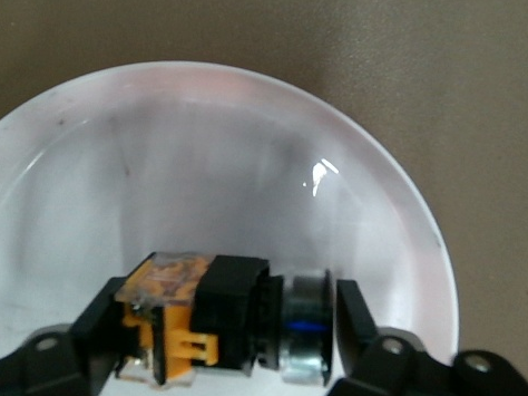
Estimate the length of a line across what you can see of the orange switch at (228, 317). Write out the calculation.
Physical span ~ 6.4 cm
Edge pixels: (122, 320), (332, 316)
Apparent span = sqrt((332 - 122)**2 + (320 - 316)**2) = 210 px
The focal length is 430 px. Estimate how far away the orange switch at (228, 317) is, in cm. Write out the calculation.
Distance = focal length * physical span / apparent span = 430 * 6.4 / 210 = 13.1 cm
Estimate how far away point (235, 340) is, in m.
0.12
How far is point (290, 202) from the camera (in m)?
0.16
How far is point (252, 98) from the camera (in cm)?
14.5
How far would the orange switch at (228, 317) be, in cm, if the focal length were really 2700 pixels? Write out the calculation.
Distance = focal length * physical span / apparent span = 2700 * 6.4 / 210 = 82.3 cm
